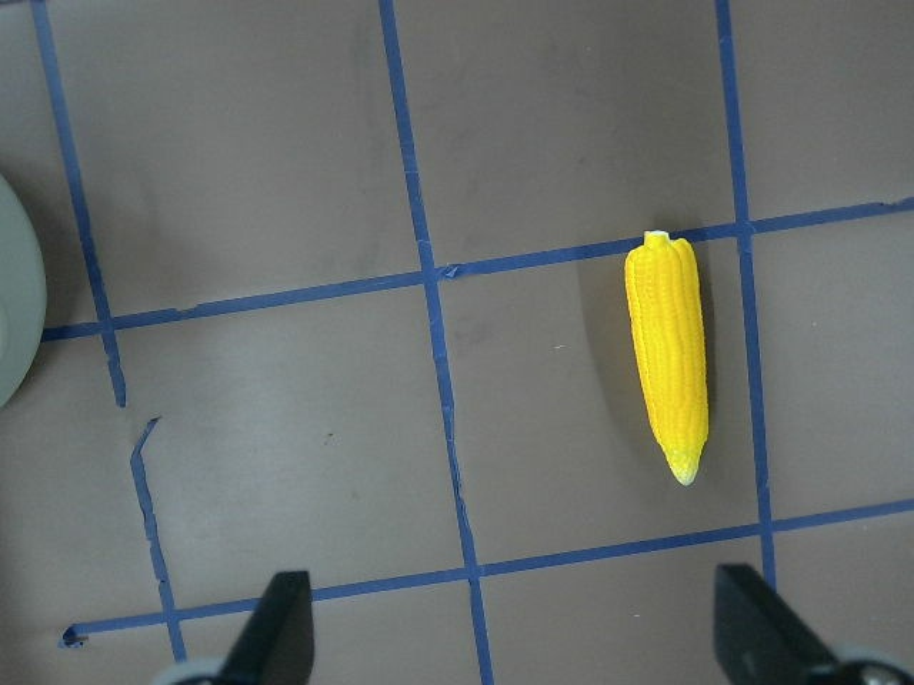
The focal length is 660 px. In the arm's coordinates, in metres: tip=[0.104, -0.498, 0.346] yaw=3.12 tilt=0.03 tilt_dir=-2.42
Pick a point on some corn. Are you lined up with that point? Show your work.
Corn: at (661, 271)
Spot straight below the gripper: (469, 383)
Offset right in the image: about 0.132 m
Offset up in the image: about 0.080 m
Image right, in the arm's axes = (cos(yaw), sin(yaw)) = (cos(3.12), sin(3.12)) = (-1.000, 0.022)
Image up, in the arm's axes = (-sin(yaw), cos(yaw)) = (-0.022, -1.000)
Move = offset right * image right + offset up * image up = 0.132 * (-1.000, 0.022) + 0.080 * (-0.022, -1.000) = (-0.134, -0.077) m
Goal = tip + move = (0.104, -0.498) + (-0.134, -0.077) = (-0.030, -0.575) m
Length of the move = sqrt((-0.134)^2 + (-0.077)^2) = 0.155 m
Lined up (within 0.02 m)? 0.155 >= 0.02, so no
